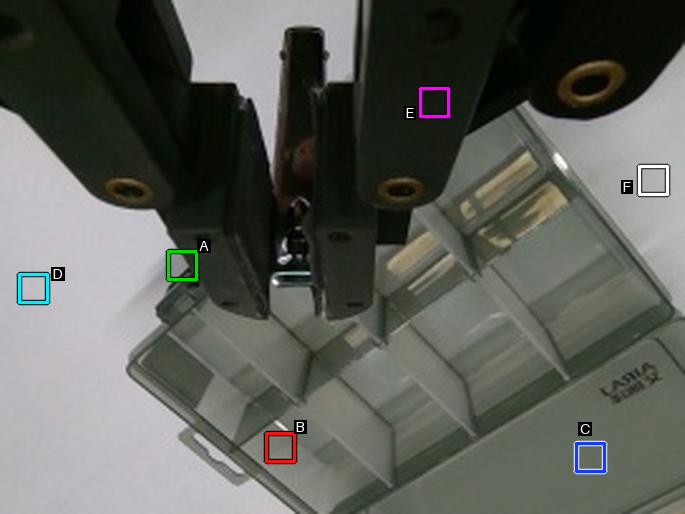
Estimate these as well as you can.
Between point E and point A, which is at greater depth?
point A
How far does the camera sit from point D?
27.7 centimetres
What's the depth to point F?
23.1 centimetres
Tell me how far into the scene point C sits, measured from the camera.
27.4 centimetres
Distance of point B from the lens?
28.5 centimetres
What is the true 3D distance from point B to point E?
25.7 centimetres
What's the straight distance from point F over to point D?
29.7 centimetres
